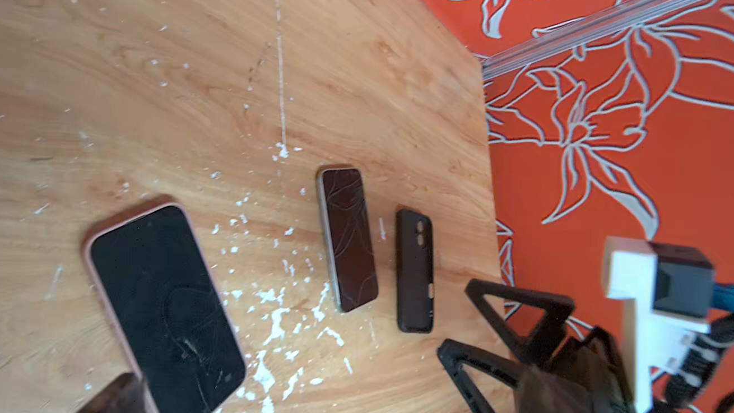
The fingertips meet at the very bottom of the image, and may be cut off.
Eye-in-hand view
How far away from the fingertips is the black phone case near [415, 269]?
Answer: ~17.6 inches
